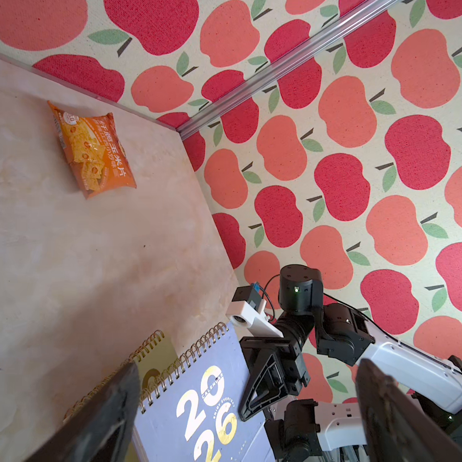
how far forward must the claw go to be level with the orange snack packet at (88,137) 33.8 centimeters more.
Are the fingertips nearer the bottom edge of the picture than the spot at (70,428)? No.
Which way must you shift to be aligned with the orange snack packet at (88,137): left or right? Looks like left.
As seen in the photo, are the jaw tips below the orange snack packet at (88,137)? Yes.
